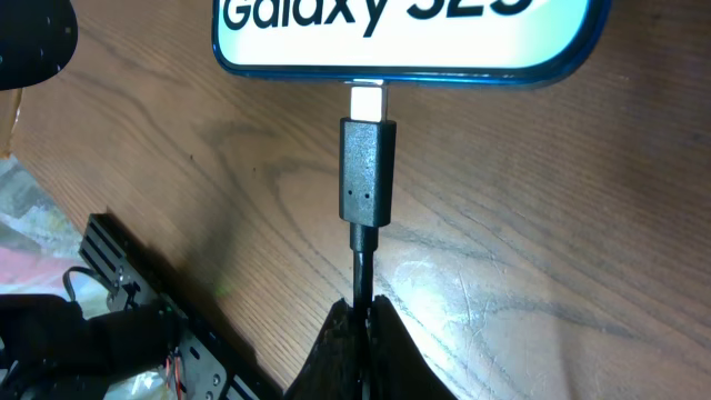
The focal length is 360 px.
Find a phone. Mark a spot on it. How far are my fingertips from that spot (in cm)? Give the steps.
Where the fingertips would meet: at (351, 330), depth ≈ 9.5 cm
Phone: at (484, 42), depth ≈ 5.3 cm
Ahead = object depth − fingertip depth = 5.3 − 9.5 = -4.2 cm
Right of the fingertips ≈ 2.0 cm
Down from the fingertips ≈ -5.8 cm
Straight-line distance = √(ahead² + right² + down²) = √((-4.2)² + 2.0² + (-5.8)²) = 7.4 cm
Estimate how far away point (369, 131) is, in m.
0.075
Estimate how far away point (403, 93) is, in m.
0.271
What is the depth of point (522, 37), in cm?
5.1
